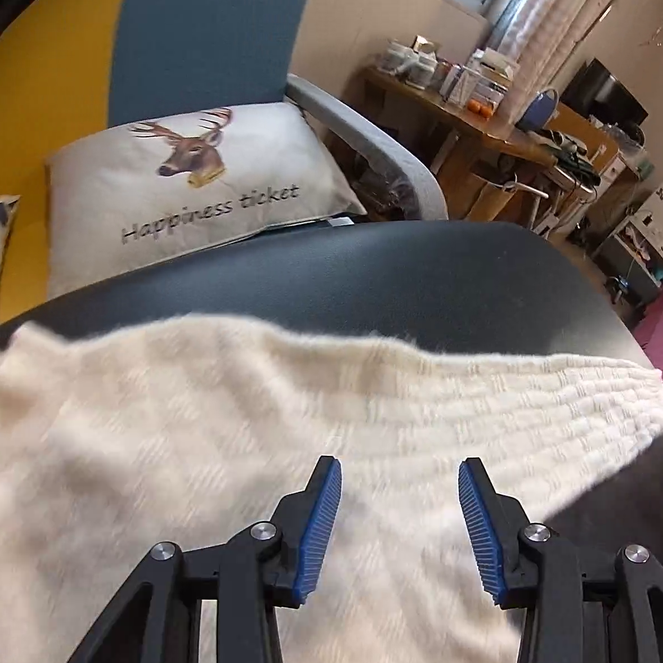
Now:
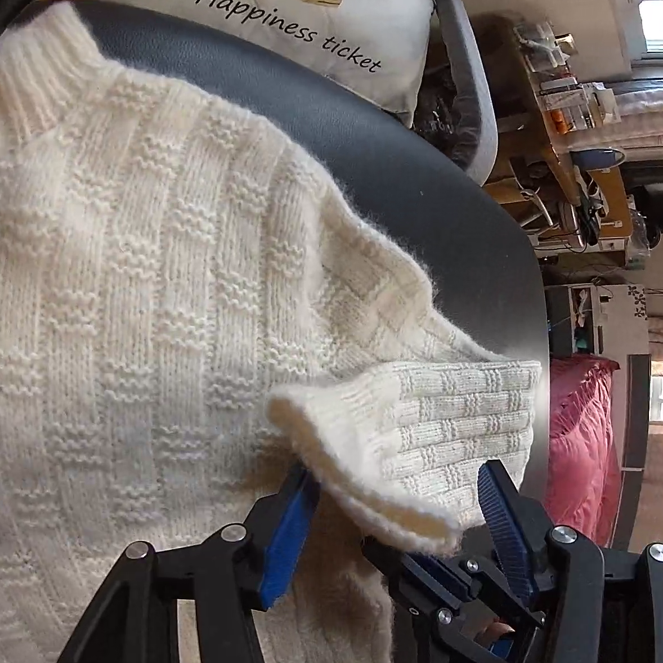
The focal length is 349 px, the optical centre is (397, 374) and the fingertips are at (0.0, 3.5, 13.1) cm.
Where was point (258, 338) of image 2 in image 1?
[268, 461]
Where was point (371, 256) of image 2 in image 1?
[321, 358]
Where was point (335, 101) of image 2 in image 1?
[262, 253]
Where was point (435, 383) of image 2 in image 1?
[468, 411]
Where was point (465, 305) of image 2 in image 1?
[485, 325]
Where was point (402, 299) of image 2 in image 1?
[375, 370]
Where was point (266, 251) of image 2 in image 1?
[239, 402]
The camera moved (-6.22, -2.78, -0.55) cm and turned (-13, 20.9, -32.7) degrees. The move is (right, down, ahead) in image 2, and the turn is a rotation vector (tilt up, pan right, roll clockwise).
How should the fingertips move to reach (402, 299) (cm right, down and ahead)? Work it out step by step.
Same point in image 1: (375, 370)
Lens distortion: small
With the camera's turn undone = (375, 370) rotated by (13, -20.9, 32.7) degrees = (273, 237)
Shift in x = 273 − 402 = -129 px
Pixels from centre = 273 − 397 = -124 px
Depth = (focal length × move right − pixels from centre × move ahead) ÷ shift = (349 × (-6.22) − (-124) × (-0.55)) ÷ (-129) = (-2170.78 − 68.2) ÷ (-129) = -2238.98 ÷ (-129) = 17.4 cm
Right of the camera = (x − centre x) × depth ÷ focal length = (402 − 397) × 17.4 ÷ 349 = 0.2 cm
Down from the camera = (y − centre y) × depth ÷ focal length = (299 − 374) × 17.4 ÷ 349 = -3.7 cm
From the fingertips = (right, down, depth) − fingertips = (0.2, -3.7, 17.4) − (0.0, 3.5, 13.1) = (0.2, -7.2, 4.3) cm
Between the fingers? no
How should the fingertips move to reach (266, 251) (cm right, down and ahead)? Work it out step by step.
Same point in image 1: (239, 402)
Lens distortion: significant, but it mostly cancels in the depth
With the camera's turn undone = (239, 402) rotated by (13, -20.9, 32.7) degrees = (81, 157)
Shift in x = 81 − 266 = -185 px
Pixels from centre = 81 − 397 = -316 px
Depth = (focal length × move right − pixels from centre × move ahead) ÷ shift = (349 × (-6.22) − (-316) × (-0.55)) ÷ (-185) = (-2170.78 − 173.8) ÷ (-185) = -2344.58 ÷ (-185) = 12.7 cm
Right of the camera ≈ -5.2 cm
Down from the camera ≈ -4.9 cm
From the fingertips = (right, down, depth) − fingertips = (-5.2, -4.9, 12.7) − (0.0, 3.5, 13.1) = (-5.2, -8.4, -0.4) cm
Between the fingers? no
